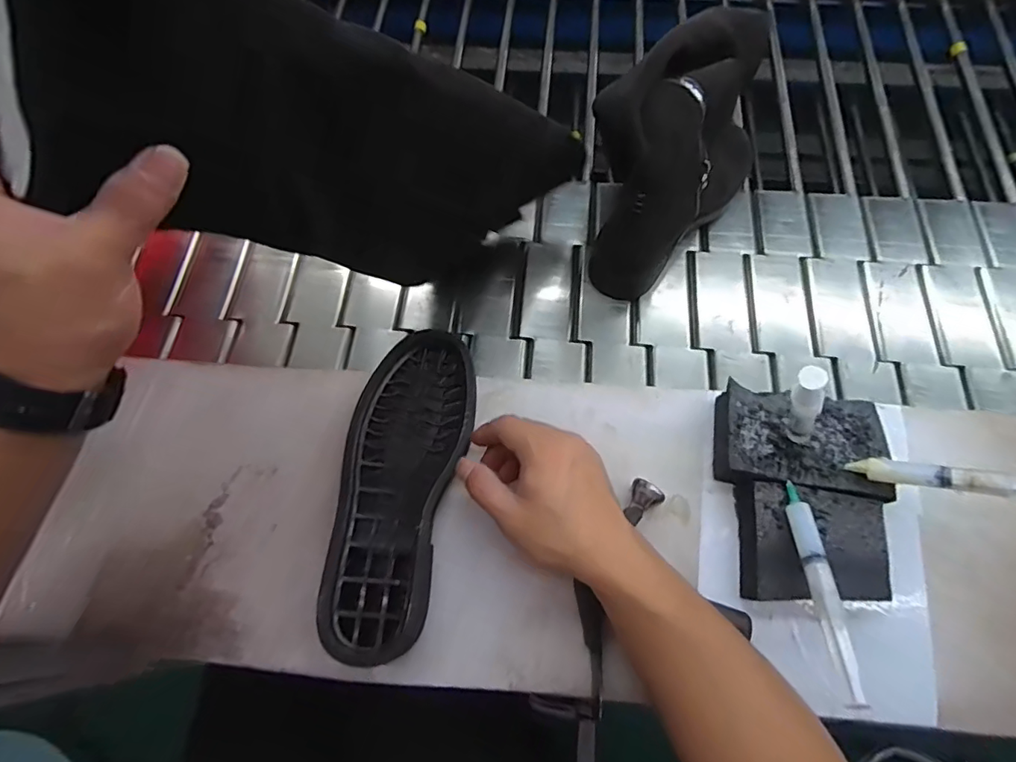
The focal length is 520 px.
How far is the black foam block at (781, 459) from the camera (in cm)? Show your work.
Edges: (714, 432), (889, 454)
True span ≈ 14.8 cm
Span in pixels = √((889 − 714)² + (454 − 432)²) = 176 px
Distance from the camera = focal length × true span / span in pixels = 520 × 14.8 / 176 = 43.7 cm
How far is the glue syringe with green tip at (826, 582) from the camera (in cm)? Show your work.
Edges: (787, 481), (861, 709)
True span ≈ 16.6 cm
Span in pixels = √((861 − 787)² + (709 − 481)²) = 240 px
Distance from the camera = focal length × true span / span in pixels = 520 × 16.6 / 240 = 36.0 cm
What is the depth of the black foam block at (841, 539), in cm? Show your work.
Edges: (739, 543), (887, 543)
True span ≈ 11.6 cm
Span in pixels = 887 − 739 = 148 px
Distance from the camera = focal length × true span / span in pixels = 520 × 11.6 / 148 = 40.8 cm
